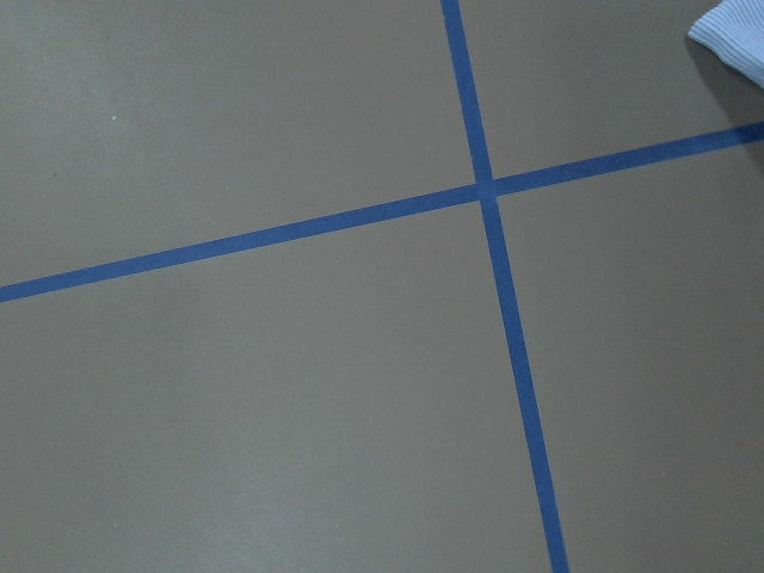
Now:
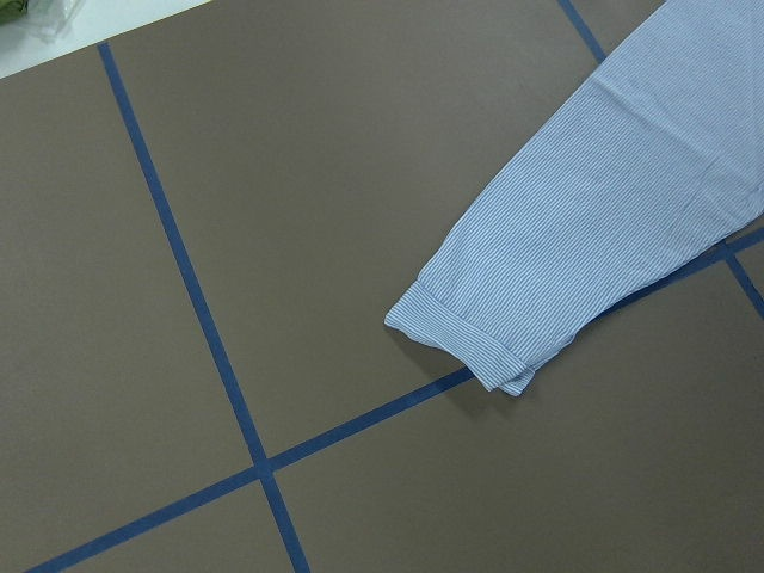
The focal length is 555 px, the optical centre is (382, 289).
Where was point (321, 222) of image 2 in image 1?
out of view
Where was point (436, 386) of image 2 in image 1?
[736, 135]
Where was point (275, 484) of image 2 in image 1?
[496, 208]
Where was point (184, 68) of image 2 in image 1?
out of view
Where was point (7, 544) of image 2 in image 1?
[188, 210]
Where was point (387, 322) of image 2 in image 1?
[694, 33]
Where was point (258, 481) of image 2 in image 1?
[477, 202]
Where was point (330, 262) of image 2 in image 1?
out of view
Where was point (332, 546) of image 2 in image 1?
[550, 295]
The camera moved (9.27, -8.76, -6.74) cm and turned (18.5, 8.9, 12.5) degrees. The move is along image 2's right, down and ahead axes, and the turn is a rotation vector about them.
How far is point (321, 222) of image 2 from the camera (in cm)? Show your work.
Same point in image 1: out of view, so can't triangulate
Estimated depth ≈ 45.0 cm
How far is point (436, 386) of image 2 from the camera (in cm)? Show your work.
Same point in image 1: (736, 135)
Lens distortion: small
Without the rotation = (736, 135) rotated by (-18.5, -8.9, -12.5) degrees = (594, 267)
Disparity in x = 594 - 436 = 158 px
Pixels from centre = 594 - 382 = 212 px
Depth = (focal length * move right - pixels from centre * move ahead) / disparity = (555 * 9.27 - 212 * (-6.74)) / 158 = (5144.85 - (-1428.88)) / 158 = 6573.73 / 158 = 41.6 cm
